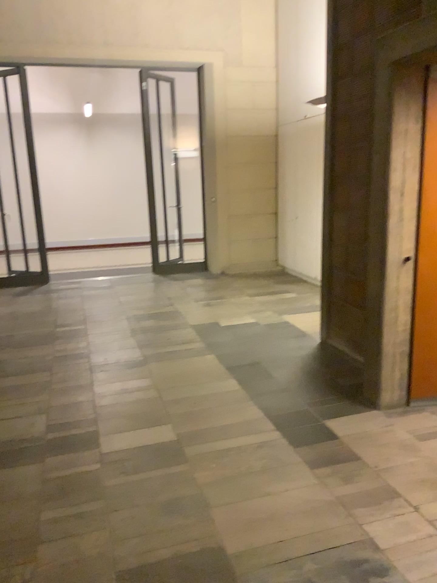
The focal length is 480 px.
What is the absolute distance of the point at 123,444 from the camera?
9.23ft

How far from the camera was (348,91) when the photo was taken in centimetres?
368

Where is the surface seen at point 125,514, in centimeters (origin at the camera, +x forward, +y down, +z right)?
(221, 105, -42)

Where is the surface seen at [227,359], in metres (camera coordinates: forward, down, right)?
(4.06, 0.63, 0.08)

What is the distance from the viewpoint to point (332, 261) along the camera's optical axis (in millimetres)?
4121

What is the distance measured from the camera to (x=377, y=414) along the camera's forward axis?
308 centimetres

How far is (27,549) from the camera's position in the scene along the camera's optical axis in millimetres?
2031

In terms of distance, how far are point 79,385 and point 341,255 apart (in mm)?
2329

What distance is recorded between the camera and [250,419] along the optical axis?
3.07 meters

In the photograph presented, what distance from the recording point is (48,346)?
14.6 ft

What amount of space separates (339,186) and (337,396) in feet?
5.47

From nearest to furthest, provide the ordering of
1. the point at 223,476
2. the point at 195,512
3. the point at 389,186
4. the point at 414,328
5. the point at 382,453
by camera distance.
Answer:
the point at 195,512
the point at 223,476
the point at 382,453
the point at 389,186
the point at 414,328

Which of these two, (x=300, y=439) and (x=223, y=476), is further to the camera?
(x=300, y=439)

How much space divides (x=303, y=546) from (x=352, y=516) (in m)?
0.30

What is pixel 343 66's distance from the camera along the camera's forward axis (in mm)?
3703

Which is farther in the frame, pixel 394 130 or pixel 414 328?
pixel 414 328

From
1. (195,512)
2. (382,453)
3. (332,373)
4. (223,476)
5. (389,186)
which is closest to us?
(195,512)

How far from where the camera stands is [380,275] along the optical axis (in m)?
2.97

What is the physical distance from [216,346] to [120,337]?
3.17ft

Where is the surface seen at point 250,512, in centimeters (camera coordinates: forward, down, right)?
(221, 104, 15)

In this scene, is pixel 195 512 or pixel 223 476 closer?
pixel 195 512

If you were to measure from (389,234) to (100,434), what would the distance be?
2126mm

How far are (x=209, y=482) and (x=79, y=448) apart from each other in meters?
0.83
